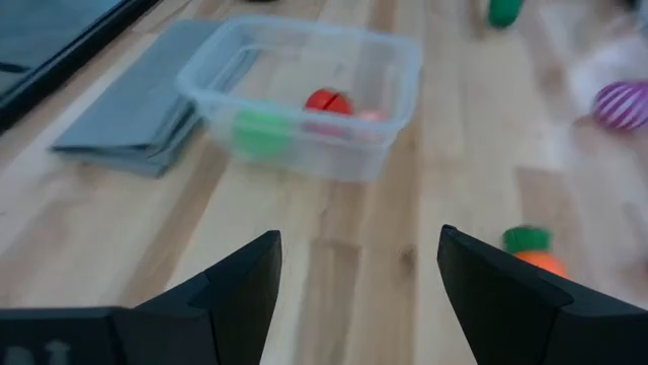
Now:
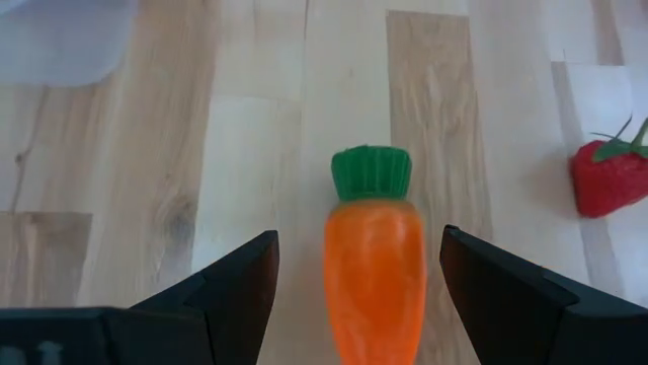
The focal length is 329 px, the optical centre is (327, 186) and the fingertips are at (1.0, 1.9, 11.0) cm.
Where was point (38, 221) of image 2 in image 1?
[334, 246]
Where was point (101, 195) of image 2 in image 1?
[365, 237]
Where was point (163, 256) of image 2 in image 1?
[400, 280]
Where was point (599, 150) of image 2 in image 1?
out of view
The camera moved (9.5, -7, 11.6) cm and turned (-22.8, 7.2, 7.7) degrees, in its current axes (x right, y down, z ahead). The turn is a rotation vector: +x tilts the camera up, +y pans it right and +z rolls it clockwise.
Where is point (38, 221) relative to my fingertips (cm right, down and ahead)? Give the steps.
Match in image 1: (334, 246)
Lens distortion: small
With the camera's turn undone = (334, 246) rotated by (22.8, -7.2, -7.7) degrees = (291, 115)
Parallax in x = 291 - 38 = 253 px
Pixels from centre = 291 - 327 = -36 px
Depth = (focal length × move right - pixels from centre × move ahead) / parallax = (329 × 9.5 - (-36) × 11.6) / 253 = (3125.5 - (-417.6)) / 253 = 3543.1 / 253 = 14.0 cm
Right of the camera = (x - centre x) × depth / focal length = (38 - 327) × 14.0 / 329 = -12.3 cm
Down from the camera = (y - centre y) × depth / focal length = (221 - 186) × 14.0 / 329 = 1.5 cm
From the fingertips = (right, down, depth) - fingertips = (-12.3, 1.5, 14.0) - (1.0, 1.9, 11.0) = (-13.3, -0.4, 3.0) cm
Between the fingers? no
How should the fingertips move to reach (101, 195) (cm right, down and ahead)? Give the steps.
Match in image 1: (365, 237)
Lens distortion: small
With the camera's turn undone = (365, 237) rotated by (22.8, -7.2, -7.7) degrees = (321, 102)
Parallax in x = 321 - 101 = 220 px
Pixels from centre = 321 - 327 = -6 px
Depth = (focal length × move right - pixels from centre × move ahead) / parallax = (329 × 9.5 - (-6) × 11.6) / 220 = (3125.5 - (-69.6)) / 220 = 3195.1 / 220 = 14.5 cm
Right of the camera = (x - centre x) × depth / focal length = (101 - 327) × 14.5 / 329 = -10.0 cm
Down from the camera = (y - centre y) × depth / focal length = (195 - 186) × 14.5 / 329 = 0.4 cm
From the fingertips = (right, down, depth) - fingertips = (-10.0, 0.4, 14.5) - (1.0, 1.9, 11.0) = (-11.0, -1.5, 3.5) cm
Between the fingers? no
